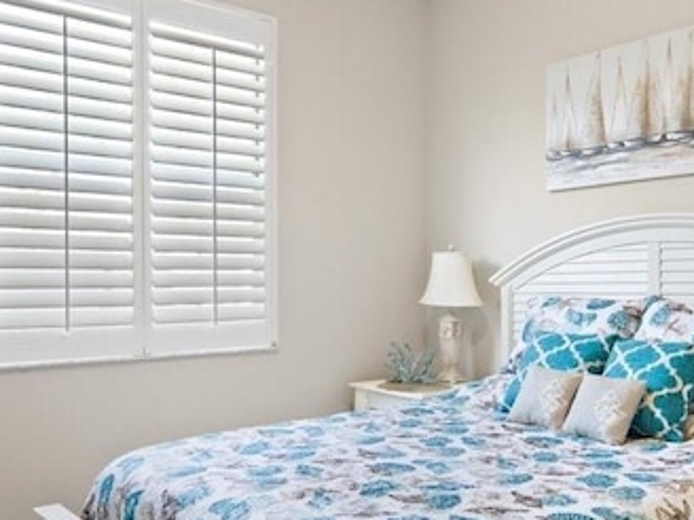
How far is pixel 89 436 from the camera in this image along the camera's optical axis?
331 centimetres

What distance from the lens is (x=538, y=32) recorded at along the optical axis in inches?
153

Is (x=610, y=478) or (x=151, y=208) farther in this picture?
(x=151, y=208)

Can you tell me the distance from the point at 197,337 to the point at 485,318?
1512 millimetres

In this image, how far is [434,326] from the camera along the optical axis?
4.46m

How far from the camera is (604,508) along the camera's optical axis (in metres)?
1.78

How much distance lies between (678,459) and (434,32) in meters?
3.00

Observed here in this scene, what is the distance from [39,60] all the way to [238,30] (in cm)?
94

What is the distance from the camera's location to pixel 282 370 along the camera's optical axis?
3.89 m

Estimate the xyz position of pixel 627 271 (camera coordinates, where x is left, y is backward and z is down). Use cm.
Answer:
(-121, -332, 5)

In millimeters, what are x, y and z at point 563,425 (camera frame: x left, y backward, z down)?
(-732, -2612, 559)

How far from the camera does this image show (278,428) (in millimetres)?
2753

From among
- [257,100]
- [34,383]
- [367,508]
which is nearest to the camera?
[367,508]

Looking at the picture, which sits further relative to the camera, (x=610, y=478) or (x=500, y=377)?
(x=500, y=377)

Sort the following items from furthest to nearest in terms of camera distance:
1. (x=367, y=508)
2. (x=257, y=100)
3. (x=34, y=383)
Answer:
(x=257, y=100), (x=34, y=383), (x=367, y=508)

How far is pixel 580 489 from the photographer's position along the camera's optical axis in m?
1.94

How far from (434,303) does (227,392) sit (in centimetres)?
111

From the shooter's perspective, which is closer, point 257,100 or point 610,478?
point 610,478

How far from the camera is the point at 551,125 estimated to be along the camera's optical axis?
3.76 metres

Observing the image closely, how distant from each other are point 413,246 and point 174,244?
1480 millimetres

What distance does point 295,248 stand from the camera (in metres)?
3.93

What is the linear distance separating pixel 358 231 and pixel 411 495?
2380 millimetres

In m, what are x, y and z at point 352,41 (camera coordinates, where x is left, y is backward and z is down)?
(-0.03, -4.18, -1.16)
